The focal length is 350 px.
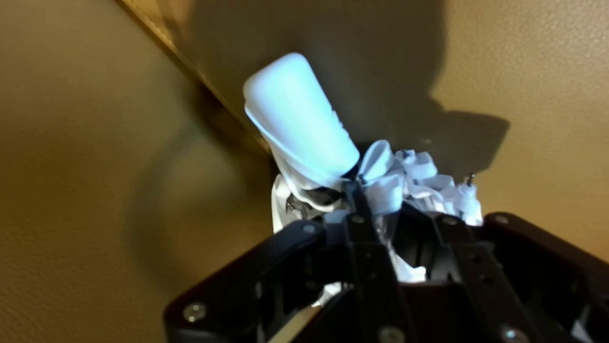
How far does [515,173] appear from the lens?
16.4 cm

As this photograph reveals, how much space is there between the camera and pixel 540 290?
0.10 metres

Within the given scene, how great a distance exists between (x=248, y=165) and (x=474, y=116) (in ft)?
0.43

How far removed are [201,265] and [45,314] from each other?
0.06 meters

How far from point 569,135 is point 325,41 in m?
0.11

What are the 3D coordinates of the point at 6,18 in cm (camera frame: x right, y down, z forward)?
(-13.0, -6.7, 15.2)

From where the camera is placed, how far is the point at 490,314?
0.07 m

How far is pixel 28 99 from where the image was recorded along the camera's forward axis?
14.3 centimetres

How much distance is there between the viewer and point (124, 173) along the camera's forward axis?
0.16 meters

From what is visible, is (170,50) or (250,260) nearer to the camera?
(250,260)

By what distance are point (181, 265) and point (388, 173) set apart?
0.348ft

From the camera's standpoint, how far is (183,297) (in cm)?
8.9

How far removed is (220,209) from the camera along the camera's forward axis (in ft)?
0.62

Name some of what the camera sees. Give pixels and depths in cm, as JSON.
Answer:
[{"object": "umbrella", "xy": [323, 142], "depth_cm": 16.3}]

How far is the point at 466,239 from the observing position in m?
0.11

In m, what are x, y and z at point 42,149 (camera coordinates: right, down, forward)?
(-0.105, -0.009, 0.138)

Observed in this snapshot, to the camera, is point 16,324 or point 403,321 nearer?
point 403,321
